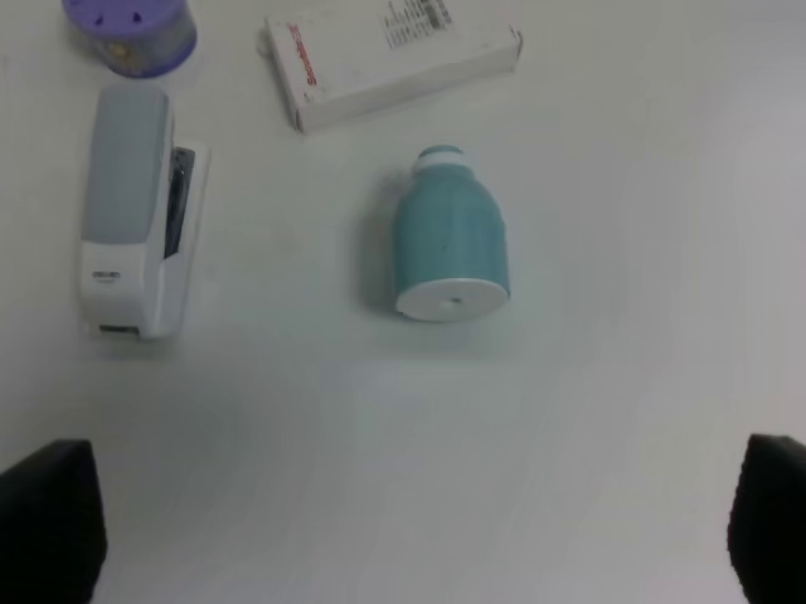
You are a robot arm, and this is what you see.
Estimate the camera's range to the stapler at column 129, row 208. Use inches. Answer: 15.8 inches
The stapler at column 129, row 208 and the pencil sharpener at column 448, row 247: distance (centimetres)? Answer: 17.1 centimetres
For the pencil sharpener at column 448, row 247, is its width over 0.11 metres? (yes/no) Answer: no
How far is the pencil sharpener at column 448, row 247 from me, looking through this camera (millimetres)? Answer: 368 millimetres
